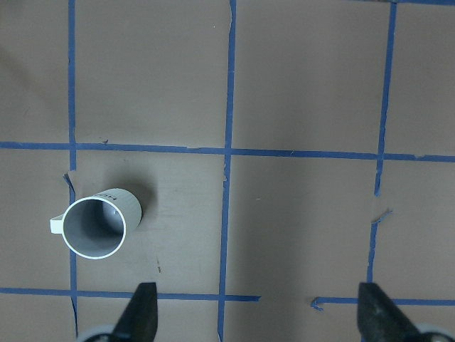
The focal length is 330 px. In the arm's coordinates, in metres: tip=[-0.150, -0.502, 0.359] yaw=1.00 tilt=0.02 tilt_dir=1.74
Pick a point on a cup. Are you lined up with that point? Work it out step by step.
Cup: at (95, 224)
Where the gripper would land: (234, 186)
Offset right in the image: about -0.218 m
Offset up in the image: about -0.054 m
Image right, in the arm's axes = (cos(yaw), sin(yaw)) = (cos(1.00), sin(1.00)) = (0.540, 0.841)
Image up, in the arm's axes = (-sin(yaw), cos(yaw)) = (-0.841, 0.540)
Move = offset right * image right + offset up * image up = -0.218 * (0.540, 0.841) + (-0.054) * (-0.841, 0.540) = (-0.072, -0.212) m
New position = tip + move = (-0.150, -0.502) + (-0.072, -0.212) = (-0.222, -0.714) m
Distance to move = sqrt((-0.072)^2 + (-0.212)^2) = 0.224 m
Lined up (within 0.02 m)? 0.224 >= 0.02, so no
